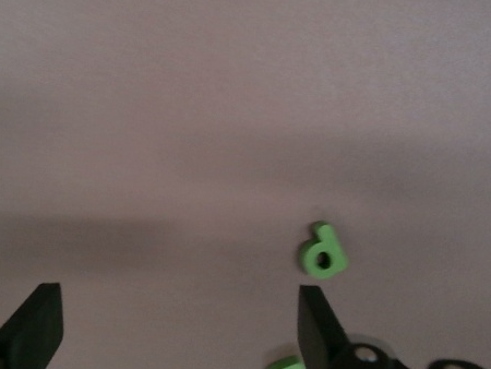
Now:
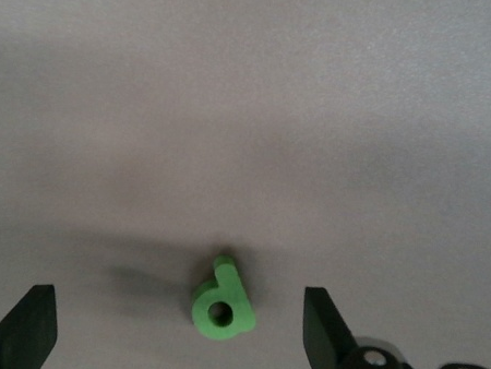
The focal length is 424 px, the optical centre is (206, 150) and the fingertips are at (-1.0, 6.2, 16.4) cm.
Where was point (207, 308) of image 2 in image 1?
[315, 257]
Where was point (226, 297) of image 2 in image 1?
[327, 248]
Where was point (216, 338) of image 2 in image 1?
[320, 277]
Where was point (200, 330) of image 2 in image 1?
[309, 272]
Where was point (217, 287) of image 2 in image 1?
[320, 242]
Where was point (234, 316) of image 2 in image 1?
[332, 261]
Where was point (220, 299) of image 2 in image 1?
[323, 250]
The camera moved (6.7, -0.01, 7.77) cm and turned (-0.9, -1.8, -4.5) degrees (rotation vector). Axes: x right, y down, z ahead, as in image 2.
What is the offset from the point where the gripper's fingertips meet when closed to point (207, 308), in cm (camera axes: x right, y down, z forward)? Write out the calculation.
Same point in image 1: (315, 257)
Lens distortion: small
Corrected for the turn = (315, 257) rotated by (0.9, 1.8, 4.5) degrees = (320, 260)
Parallax in x = 320 − 207 = 113 px
Pixels from centre = 320 − 206 = 114 px
Depth = (focal length × move right − pixels from centre × move ahead) / parallax = (424 × 6.7 − 114 × 7.77) / 113 = (2840.8 − 885.78) / 113 = 1955.02 / 113 = 17.3 cm
Right of the camera = (x − centre x) × depth / focal length = (207 − 206) × 17.3 / 424 = 0.0 cm
Down from the camera = (y − centre y) × depth / focal length = (308 − 150) × 17.3 / 424 = 6.4 cm
Offset = (right, down, depth) − fingertips = (0.0, 6.4, 17.3) − (-1.0, 6.2, 16.4) = (1.0, 0.2, 0.9) cm
Between the fingers? maybe
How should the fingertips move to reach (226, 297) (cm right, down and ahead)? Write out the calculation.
Same point in image 1: (327, 248)
Lens distortion: small
Corrected for the turn = (327, 248) rotated by (0.9, 1.8, 4.5) degrees = (333, 252)
Parallax in x = 333 − 226 = 107 px
Pixels from centre = 333 − 206 = 127 px
Depth = (focal length × move right − pixels from centre × move ahead) / parallax = (424 × 6.7 − 127 × 7.77) / 107 = (2840.8 − 986.79) / 107 = 1854.01 / 107 = 17.3 cm
Right of the camera = (x − centre x) × depth / focal length = (226 − 206) × 17.3 / 424 = 0.8 cm
Down from the camera = (y − centre y) × depth / focal length = (297 − 150) × 17.3 / 424 = 6.0 cm
Offset = (right, down, depth) − fingertips = (0.8, 6.0, 17.3) − (-1.0, 6.2, 16.4) = (1.8, -0.2, 0.9) cm
Between the fingers? maybe
